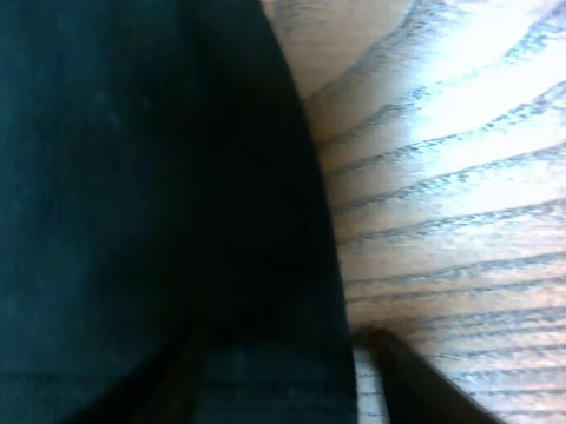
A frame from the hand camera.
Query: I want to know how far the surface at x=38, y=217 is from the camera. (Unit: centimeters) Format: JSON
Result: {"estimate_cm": 9.8}
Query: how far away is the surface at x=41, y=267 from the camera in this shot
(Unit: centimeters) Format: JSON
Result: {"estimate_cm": 10.1}
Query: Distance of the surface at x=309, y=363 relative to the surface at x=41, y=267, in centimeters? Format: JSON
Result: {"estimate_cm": 7.4}
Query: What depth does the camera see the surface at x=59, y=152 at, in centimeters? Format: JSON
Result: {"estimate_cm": 9.3}
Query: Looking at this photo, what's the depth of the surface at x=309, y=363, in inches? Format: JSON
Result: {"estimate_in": 3.9}
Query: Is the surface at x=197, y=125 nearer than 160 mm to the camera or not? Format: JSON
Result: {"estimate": true}
